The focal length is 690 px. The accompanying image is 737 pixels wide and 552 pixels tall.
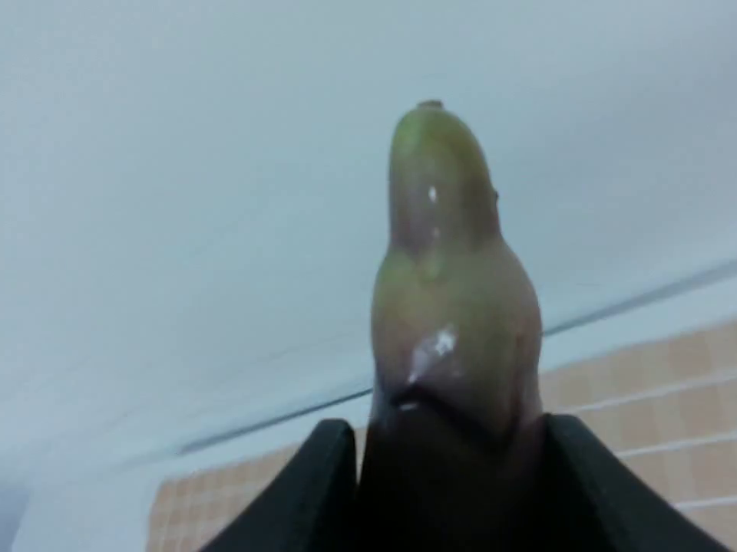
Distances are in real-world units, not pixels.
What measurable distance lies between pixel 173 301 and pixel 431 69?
314 millimetres

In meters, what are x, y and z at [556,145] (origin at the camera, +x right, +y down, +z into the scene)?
(0.110, -0.076, 0.400)

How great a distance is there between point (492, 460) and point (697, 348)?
364mm

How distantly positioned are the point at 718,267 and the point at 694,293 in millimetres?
22

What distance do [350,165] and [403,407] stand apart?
0.333 m

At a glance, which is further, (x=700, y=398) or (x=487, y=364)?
(x=700, y=398)

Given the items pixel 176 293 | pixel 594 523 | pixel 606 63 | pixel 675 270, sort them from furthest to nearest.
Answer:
pixel 176 293
pixel 675 270
pixel 606 63
pixel 594 523

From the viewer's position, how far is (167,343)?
0.641 meters

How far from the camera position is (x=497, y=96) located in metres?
0.374

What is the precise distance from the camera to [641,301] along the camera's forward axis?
17.98 inches

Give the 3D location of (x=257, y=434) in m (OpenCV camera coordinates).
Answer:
(-0.126, 0.181, 0.805)

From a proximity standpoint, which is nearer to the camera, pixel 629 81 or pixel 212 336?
pixel 629 81

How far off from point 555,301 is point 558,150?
151 millimetres

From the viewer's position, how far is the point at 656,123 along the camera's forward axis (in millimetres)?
381

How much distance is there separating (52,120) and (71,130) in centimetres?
1.1

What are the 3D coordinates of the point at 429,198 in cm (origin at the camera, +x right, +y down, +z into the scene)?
(0.9, -1.2, 10.6)

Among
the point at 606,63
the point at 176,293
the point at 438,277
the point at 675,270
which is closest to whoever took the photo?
the point at 438,277

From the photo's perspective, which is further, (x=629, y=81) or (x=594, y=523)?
(x=629, y=81)

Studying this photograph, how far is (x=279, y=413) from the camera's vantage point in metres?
0.758

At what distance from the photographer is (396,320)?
0.108 meters

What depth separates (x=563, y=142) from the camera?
39.8 cm

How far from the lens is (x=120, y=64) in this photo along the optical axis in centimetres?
37.9

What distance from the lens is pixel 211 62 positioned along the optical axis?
0.371 metres
